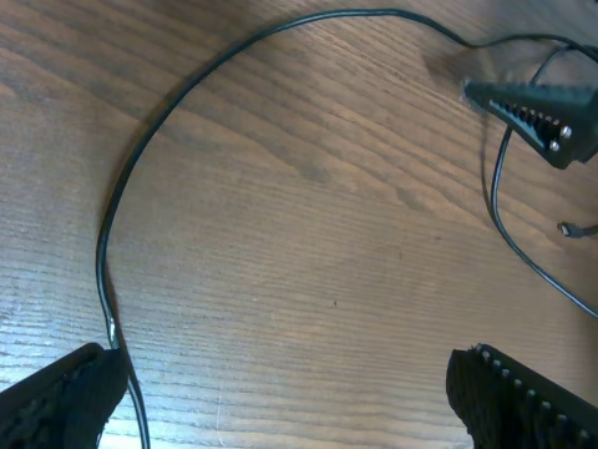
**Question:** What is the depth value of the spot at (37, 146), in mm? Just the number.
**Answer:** 201

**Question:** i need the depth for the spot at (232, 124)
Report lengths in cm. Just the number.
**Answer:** 24.5

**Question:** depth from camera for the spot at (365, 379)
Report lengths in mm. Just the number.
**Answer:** 295

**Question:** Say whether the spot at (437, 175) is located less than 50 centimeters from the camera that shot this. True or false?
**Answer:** true

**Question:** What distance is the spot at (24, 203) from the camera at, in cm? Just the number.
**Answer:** 19.9

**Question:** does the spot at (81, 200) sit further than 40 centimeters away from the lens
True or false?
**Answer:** false

